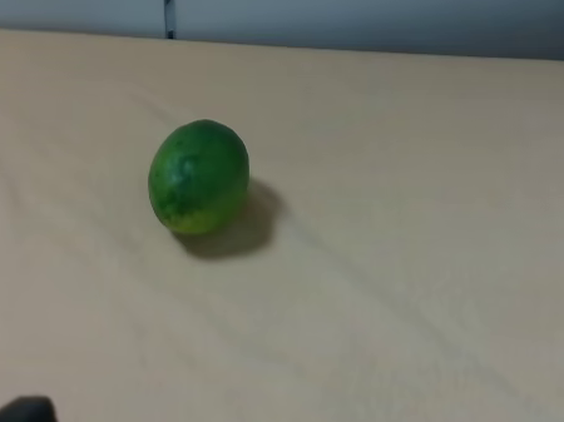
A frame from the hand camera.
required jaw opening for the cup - Can't see any cup.
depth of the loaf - Not in the image.
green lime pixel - (198, 177)
